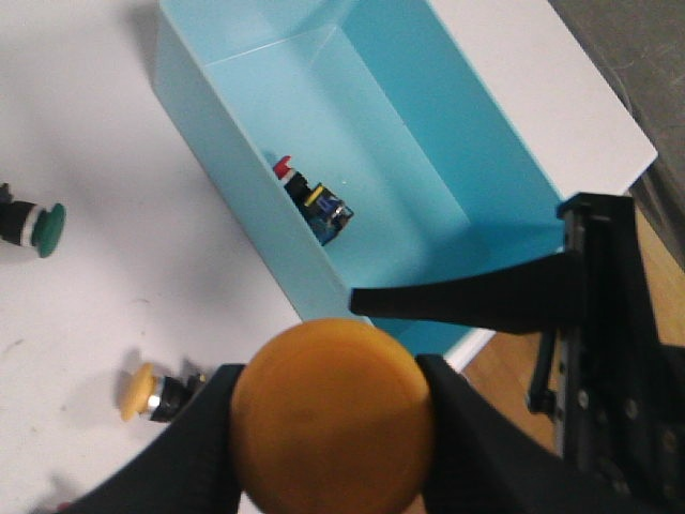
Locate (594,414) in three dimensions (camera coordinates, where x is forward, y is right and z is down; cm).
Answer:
(17.1, 8.1, 5.8)

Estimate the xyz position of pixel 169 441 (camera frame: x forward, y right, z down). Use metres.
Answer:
(0.078, -0.026, 0.031)

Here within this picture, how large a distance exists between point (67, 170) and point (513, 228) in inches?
15.59

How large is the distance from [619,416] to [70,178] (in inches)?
14.92

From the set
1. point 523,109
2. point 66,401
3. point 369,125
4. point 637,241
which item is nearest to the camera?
point 637,241

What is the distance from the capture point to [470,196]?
0.54 m

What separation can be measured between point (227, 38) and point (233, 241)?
0.17 m

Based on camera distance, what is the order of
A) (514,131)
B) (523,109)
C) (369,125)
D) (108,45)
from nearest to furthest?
1. (108,45)
2. (514,131)
3. (369,125)
4. (523,109)

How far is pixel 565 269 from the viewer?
17.4 cm

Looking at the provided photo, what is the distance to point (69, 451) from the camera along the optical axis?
341 millimetres

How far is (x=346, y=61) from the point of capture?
53.5 centimetres

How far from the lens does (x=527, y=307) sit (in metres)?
0.17

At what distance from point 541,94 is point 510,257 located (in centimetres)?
27.1

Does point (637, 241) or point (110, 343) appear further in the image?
point (110, 343)

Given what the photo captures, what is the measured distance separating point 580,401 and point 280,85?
1.304 ft

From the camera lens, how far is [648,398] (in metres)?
0.15

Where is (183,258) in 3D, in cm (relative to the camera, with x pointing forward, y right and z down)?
(41.1, -12.5, 2.0)

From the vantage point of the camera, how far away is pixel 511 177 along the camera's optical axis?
1.628 ft

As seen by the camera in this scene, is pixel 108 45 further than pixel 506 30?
No

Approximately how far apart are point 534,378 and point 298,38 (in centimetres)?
41.2

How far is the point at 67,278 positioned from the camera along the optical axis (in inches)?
14.58

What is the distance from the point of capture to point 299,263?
385 millimetres
